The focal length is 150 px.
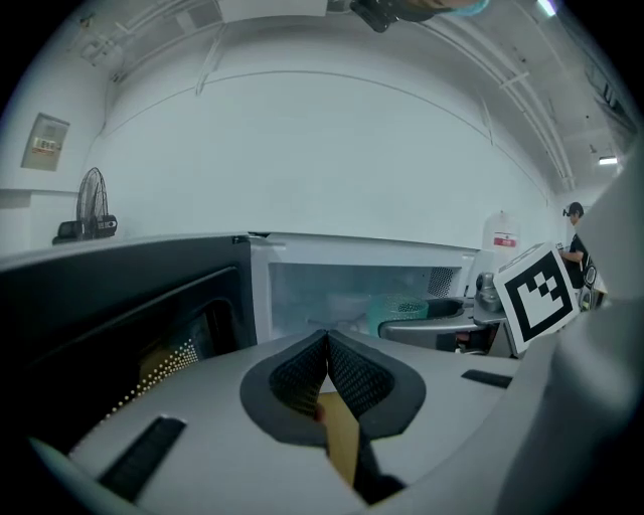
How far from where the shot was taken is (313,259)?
0.15m

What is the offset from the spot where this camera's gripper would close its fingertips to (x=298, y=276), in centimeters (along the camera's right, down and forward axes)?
(-7.6, 0.2, 30.5)

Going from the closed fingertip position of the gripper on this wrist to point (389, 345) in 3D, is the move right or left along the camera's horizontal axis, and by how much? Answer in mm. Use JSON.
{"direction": "right", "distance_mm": 31}

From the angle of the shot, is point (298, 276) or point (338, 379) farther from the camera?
point (298, 276)

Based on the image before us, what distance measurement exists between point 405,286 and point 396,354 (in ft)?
0.99

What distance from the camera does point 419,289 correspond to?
28.1cm

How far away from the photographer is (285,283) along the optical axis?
0.40 m

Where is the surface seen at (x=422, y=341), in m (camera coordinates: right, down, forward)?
(0.093, 0.081, 0.118)

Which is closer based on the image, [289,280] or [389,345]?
[389,345]

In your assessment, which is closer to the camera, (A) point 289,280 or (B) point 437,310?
(B) point 437,310

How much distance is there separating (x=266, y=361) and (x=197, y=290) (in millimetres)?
51

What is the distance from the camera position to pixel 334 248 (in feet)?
0.49

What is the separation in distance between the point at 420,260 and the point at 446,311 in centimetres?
8.9

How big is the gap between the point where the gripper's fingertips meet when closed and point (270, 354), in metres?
0.05

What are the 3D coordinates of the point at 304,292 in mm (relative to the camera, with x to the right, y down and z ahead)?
(-52, 102, 421)

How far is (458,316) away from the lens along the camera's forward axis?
11.5 cm

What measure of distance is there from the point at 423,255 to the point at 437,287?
4.66 inches

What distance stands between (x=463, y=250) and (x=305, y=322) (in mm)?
335

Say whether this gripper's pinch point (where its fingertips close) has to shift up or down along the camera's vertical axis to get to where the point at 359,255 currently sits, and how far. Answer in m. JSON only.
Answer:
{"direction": "up", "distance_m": 0.054}

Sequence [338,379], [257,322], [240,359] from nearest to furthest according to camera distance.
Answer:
[240,359] < [338,379] < [257,322]

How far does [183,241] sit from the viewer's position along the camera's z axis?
5.5 cm

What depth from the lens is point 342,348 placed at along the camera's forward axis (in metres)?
0.09

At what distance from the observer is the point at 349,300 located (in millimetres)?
441

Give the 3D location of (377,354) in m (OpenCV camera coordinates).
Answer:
(0.029, 0.052, 0.069)

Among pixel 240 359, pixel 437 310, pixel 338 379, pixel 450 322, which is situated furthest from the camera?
pixel 437 310

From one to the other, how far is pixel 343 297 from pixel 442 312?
295 millimetres

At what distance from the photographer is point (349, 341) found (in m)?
0.09
